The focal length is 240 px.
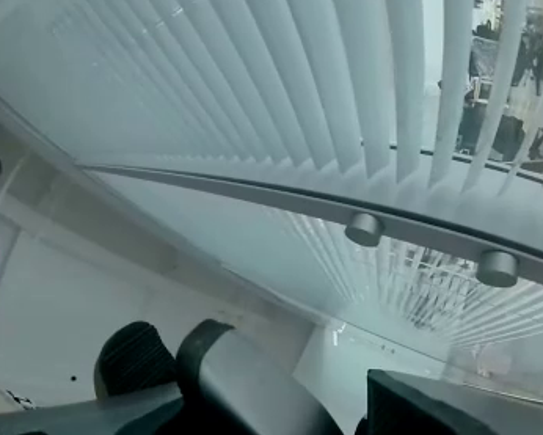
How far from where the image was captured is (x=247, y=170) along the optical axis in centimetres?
28.6

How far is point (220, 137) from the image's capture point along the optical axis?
0.270m

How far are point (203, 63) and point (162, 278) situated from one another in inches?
104.27

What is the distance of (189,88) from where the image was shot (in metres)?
0.219

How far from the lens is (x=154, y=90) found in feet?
0.800

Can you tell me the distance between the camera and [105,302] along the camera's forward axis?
2.022m

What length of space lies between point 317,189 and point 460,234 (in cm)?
13.7

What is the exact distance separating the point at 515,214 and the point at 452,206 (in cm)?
5.1

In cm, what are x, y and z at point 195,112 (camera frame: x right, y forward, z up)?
(-8.2, 24.9, 11.4)

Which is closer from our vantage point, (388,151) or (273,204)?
(388,151)

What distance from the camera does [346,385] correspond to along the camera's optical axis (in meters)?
2.344

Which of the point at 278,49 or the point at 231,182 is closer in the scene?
the point at 278,49

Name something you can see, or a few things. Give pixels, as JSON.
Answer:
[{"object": "grey handle", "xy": [261, 432]}]

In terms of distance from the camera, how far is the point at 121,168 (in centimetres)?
51.7

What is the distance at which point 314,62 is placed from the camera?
0.141m

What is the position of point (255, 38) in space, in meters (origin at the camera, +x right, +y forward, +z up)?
(-0.014, 0.145, 0.121)

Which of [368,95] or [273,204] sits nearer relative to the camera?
[368,95]

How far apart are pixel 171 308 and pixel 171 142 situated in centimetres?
266.9
